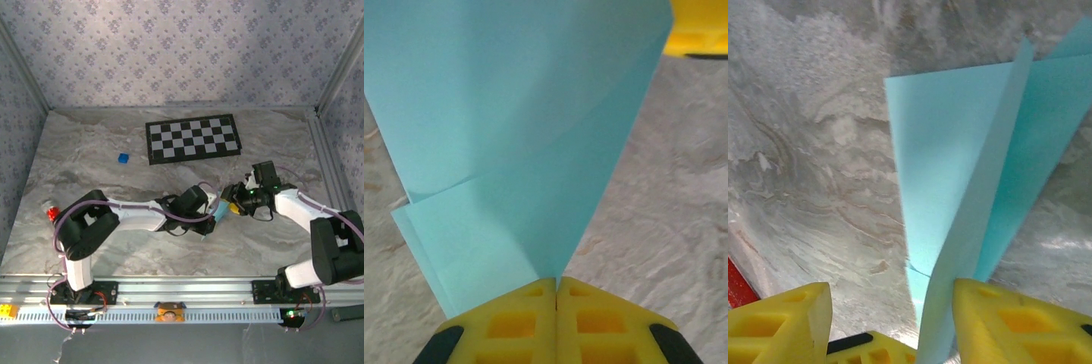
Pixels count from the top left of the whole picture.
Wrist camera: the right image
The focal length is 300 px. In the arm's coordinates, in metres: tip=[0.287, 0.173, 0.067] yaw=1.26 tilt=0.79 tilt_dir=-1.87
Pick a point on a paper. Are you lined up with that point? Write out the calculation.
Paper: at (949, 151)
Going straight down, the gripper lands at: (978, 225)
Gap right in the picture ≈ -0.017 m
Gap up in the picture ≈ 0.030 m
Picture right, in the arm's axes = (cos(yaw), sin(yaw)) = (cos(1.26), sin(1.26)) = (0.306, 0.952)
Picture up, in the arm's axes = (-sin(yaw), cos(yaw)) = (-0.952, 0.306)
Move = gap right × picture right + gap up × picture up = -0.017 × (0.306, 0.952) + 0.030 × (-0.952, 0.306) = (-0.034, -0.007) m
Target = tip + move = (0.287, 0.173) + (-0.034, -0.007) = (0.253, 0.166) m
Distance to move = √((-0.034)² + (-0.007)²) = 0.035 m
Lined up (within 0.02 m)? 0.035 ≥ 0.02, so no
